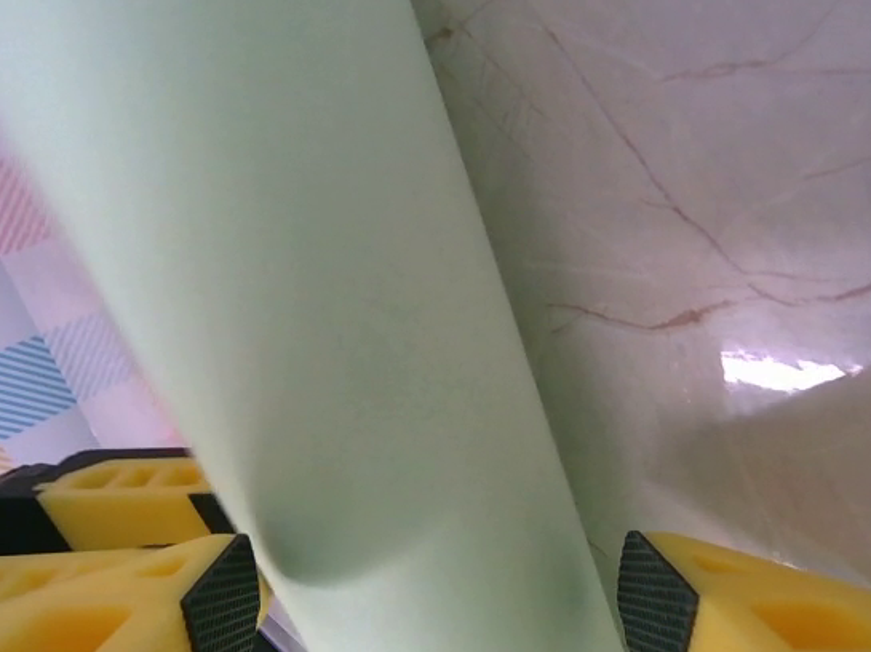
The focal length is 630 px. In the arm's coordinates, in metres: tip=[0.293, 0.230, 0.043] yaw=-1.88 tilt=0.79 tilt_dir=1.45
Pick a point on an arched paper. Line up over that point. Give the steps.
Arched paper: pixel (323, 294)
Spot straight below the gripper: (449, 553)
Error right in the image: about -0.021 m
Error up in the image: about 0.037 m
Image right, in the arm's axes = (cos(yaw), sin(yaw)) = (cos(-1.88), sin(-1.88)) = (-0.304, -0.953)
Image up, in the arm's axes = (-sin(yaw), cos(yaw)) = (0.953, -0.304)
Move = error right * image right + error up * image up = -0.021 * (-0.304, -0.953) + 0.037 * (0.953, -0.304) = (0.042, 0.009) m
Target = tip + move = (0.293, 0.230) + (0.042, 0.009) = (0.335, 0.239) m
Length of the move = sqrt(0.042^2 + 0.009^2) = 0.043 m
Lined up before the move (within 0.02 m)? 0.043 >= 0.02, so no
